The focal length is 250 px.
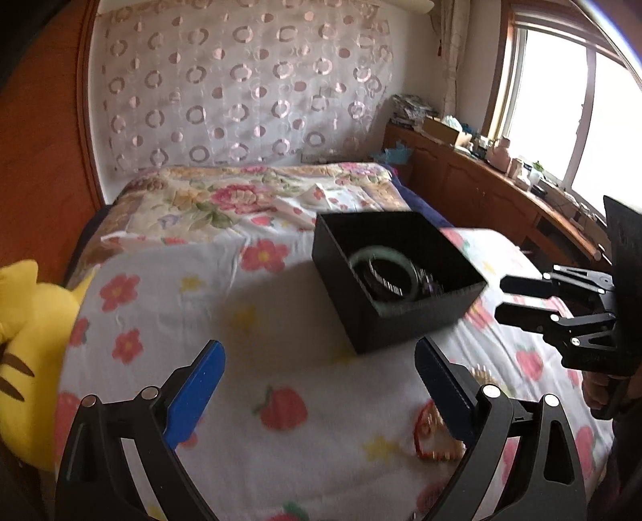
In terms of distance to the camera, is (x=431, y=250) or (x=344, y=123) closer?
(x=431, y=250)

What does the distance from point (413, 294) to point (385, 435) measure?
4.84 inches

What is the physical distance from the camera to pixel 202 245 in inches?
10.43

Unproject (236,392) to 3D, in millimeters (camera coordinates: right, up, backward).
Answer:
(-59, -85, -153)

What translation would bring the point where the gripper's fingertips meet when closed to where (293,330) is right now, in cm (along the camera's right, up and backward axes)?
(-2.3, -1.3, -7.0)

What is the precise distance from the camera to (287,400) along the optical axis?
0.156 meters

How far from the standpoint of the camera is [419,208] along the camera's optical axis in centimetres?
105.2

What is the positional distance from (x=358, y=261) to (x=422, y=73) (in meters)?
2.406

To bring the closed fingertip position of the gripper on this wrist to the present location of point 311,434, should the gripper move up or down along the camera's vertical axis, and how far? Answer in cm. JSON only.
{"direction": "down", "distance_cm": 7.3}

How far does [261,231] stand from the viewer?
750mm

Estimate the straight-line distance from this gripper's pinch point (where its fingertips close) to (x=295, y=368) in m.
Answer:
0.061

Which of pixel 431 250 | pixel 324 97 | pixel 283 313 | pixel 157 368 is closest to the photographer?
pixel 157 368

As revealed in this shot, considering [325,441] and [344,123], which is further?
[344,123]

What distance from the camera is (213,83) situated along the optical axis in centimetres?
123.6

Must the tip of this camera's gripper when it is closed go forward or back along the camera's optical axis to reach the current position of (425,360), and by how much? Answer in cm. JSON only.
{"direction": "back", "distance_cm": 3.3}

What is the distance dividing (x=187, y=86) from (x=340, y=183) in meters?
1.359

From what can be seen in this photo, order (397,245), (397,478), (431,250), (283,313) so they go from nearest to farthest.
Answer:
(397,478)
(283,313)
(431,250)
(397,245)

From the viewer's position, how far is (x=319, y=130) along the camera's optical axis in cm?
175.9

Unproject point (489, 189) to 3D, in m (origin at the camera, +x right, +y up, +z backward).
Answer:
(1.000, 0.493, -1.151)

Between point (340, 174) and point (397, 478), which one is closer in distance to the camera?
point (397, 478)

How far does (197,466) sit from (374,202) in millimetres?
1043

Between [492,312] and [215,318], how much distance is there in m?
0.299

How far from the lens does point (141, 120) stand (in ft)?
3.884

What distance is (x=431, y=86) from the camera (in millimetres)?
1579

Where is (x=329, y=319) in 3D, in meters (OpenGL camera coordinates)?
(0.007, -0.041, -0.214)

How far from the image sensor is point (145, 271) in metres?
0.223

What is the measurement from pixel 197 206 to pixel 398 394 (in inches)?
35.53
